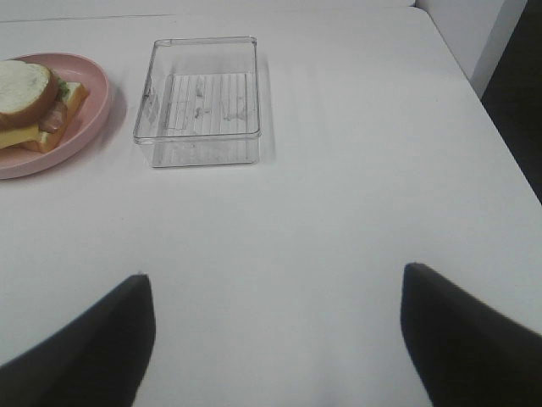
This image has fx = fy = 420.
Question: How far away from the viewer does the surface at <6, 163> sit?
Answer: Around 47.7 centimeters.

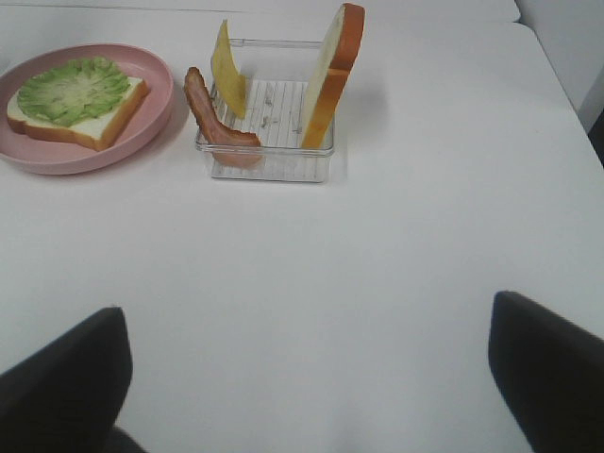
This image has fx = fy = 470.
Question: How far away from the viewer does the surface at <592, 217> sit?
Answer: Around 45.2 centimeters.

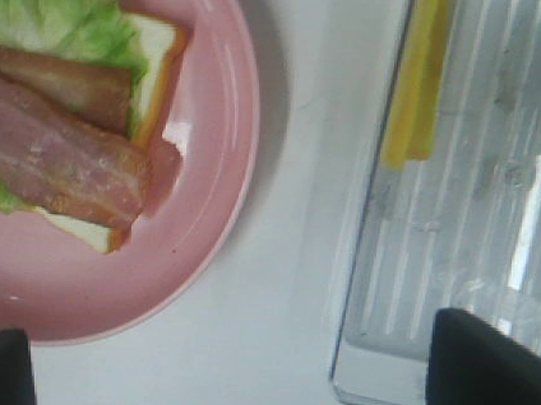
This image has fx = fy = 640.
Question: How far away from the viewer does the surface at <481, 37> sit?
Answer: Around 29.0 centimeters.

